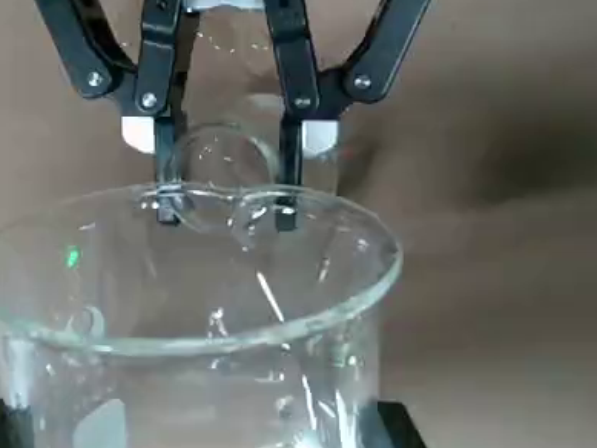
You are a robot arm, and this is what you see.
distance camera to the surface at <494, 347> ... 37.3 centimeters.
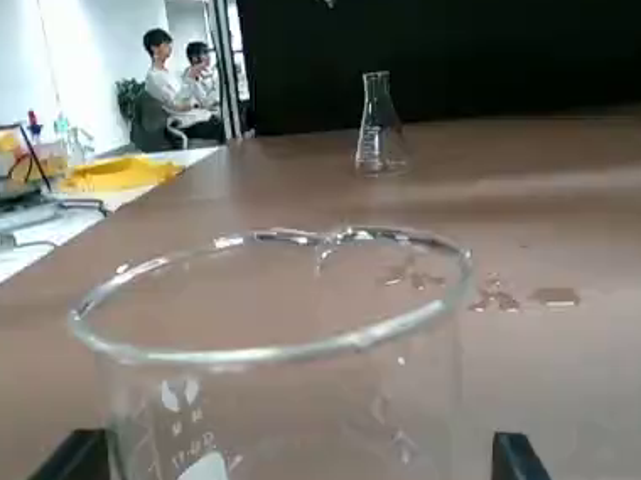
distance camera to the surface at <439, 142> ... 121.0 centimeters.
